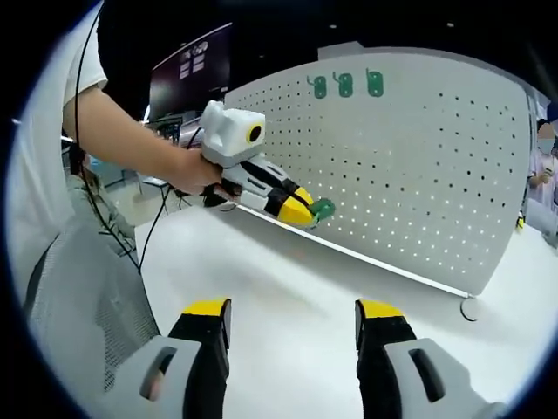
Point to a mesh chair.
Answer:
(78,288)

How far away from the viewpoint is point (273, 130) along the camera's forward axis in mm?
382

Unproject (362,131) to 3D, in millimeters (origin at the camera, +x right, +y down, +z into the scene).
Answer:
(116, -133, 256)

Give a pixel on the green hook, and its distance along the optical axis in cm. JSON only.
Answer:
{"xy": [323, 208], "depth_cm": 21.7}

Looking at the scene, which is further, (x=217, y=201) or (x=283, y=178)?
(x=217, y=201)

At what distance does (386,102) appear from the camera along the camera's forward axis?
0.210 m

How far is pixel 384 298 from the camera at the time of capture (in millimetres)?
242

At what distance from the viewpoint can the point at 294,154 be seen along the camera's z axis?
367 mm

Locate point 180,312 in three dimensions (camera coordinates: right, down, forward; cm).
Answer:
(-16.7, 15.1, 21.9)

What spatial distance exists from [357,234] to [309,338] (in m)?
0.206

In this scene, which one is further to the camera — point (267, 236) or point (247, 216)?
point (247, 216)

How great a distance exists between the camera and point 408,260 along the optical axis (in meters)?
0.269

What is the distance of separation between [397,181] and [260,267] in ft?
0.910

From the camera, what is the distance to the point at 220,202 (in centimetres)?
63.4

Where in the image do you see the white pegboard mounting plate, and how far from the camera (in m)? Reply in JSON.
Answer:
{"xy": [418, 157], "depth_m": 0.210}

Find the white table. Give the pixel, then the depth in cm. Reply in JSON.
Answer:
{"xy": [288, 279], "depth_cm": 29.9}

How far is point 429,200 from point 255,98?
0.428 meters

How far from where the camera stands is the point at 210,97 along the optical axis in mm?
579

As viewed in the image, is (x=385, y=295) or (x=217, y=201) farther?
(x=217, y=201)

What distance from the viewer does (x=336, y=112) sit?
27.2cm

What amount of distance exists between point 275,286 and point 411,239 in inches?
9.35
